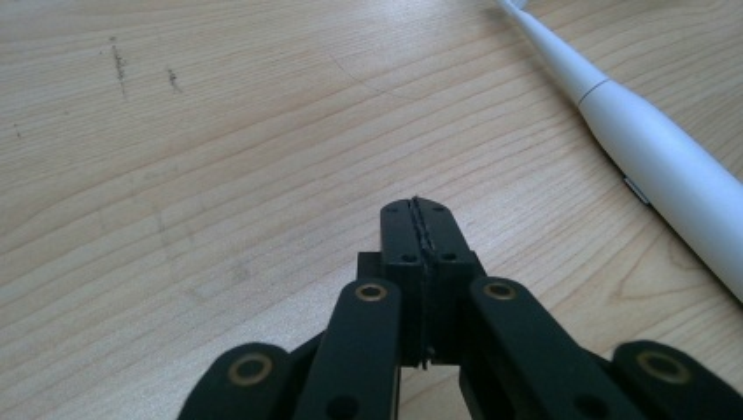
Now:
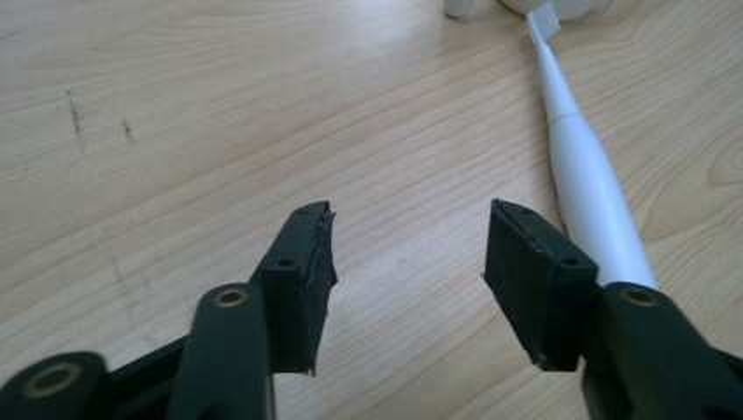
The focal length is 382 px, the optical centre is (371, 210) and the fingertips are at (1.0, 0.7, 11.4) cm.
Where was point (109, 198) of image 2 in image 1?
[152, 145]
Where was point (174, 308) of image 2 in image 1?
[220, 262]
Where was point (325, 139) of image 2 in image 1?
[382, 94]
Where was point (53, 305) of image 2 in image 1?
[91, 252]
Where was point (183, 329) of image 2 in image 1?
[230, 286]
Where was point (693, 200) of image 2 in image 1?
out of view
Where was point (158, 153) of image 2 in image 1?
[205, 101]
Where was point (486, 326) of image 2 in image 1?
[568, 298]
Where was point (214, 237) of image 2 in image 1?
[265, 189]
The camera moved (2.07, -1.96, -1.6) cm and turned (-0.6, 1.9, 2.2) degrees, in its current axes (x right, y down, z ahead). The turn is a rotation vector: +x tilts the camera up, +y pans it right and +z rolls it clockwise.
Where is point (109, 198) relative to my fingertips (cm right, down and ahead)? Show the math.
In image 1: (152, 145)
Lens distortion: small
Corrected for the turn = (152, 145) rotated by (0.6, -1.9, -2.2) degrees = (132, 148)
Parallax in y = 148 − 198 = -50 px
Pixels from centre = 148 − 210 = -62 px
Depth = (focal length × move down − pixels from centre × move ahead) ÷ parallax = (382 × (-1.96) − (-62) × (-1.6)) ÷ (-50) = (-748.72 − 99.2) ÷ (-50) = -847.92 ÷ (-50) = 17.0 cm
Right of the camera = (x − centre x) × depth ÷ focal length = (109 − 371) × 17.0 ÷ 382 = -11.7 cm
Down from the camera = (y − centre y) × depth ÷ focal length = (198 − 210) × 17.0 ÷ 382 = -0.5 cm
Offset = (right, down, depth) − fingertips = (-11.7, -0.5, 17.0) − (1.0, 0.7, 11.4) = (-12.7, -1.2, 5.6) cm
Between the fingers? no
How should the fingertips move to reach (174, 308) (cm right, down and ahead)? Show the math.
In image 1: (220, 262)
Lens distortion: small
Corrected for the turn = (220, 262) rotated by (0.6, -1.9, -2.2) degrees = (207, 265)
Parallax in y = 265 − 308 = -43 px
Pixels from centre = 265 − 210 = 55 px
Depth = (focal length × move down − pixels from centre × move ahead) ÷ parallax = (382 × (-1.96) − 55 × (-1.6)) ÷ (-43) = (-748.72 − (-88)) ÷ (-43) = -660.72 ÷ (-43) = 15.4 cm
Right of the camera = (x − centre x) × depth ÷ focal length = (174 − 371) × 15.4 ÷ 382 = -7.9 cm
Down from the camera = (y − centre y) × depth ÷ focal length = (308 − 210) × 15.4 ÷ 382 = 4.0 cm
Offset = (right, down, depth) − fingertips = (-7.9, 4.0, 15.4) − (1.0, 0.7, 11.4) = (-8.9, 3.3, 4.0) cm
Between the fingers? no
